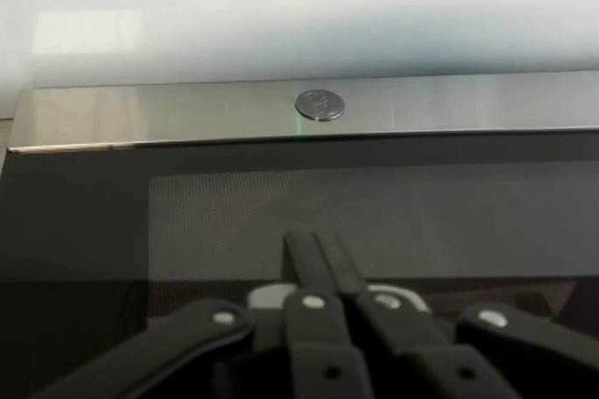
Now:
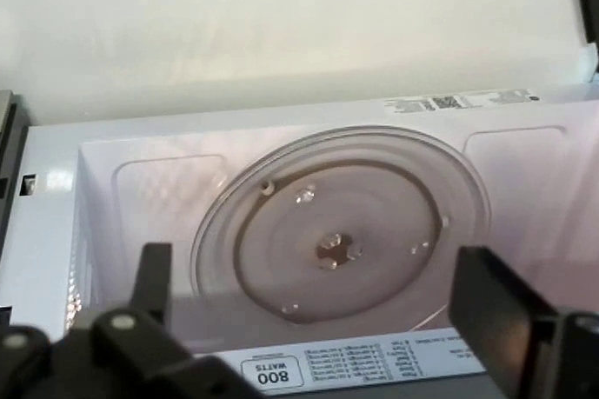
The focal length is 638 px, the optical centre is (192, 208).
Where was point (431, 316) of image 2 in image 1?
hidden
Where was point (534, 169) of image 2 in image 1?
hidden
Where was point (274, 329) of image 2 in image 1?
hidden
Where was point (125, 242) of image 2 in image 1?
hidden
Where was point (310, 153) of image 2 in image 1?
hidden
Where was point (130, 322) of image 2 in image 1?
on the gripper
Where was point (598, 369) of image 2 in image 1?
on the gripper
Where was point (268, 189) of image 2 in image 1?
hidden
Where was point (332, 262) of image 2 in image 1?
hidden
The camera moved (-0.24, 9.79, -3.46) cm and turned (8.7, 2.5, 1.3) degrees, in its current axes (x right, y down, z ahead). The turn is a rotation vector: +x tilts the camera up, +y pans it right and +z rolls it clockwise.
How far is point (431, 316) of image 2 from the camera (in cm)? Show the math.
In image 1: hidden, so can't triangulate
Estimated depth ~ 61.9 cm
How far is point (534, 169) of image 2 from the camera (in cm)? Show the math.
In image 1: hidden, so can't triangulate
Estimated depth ~ 52.7 cm
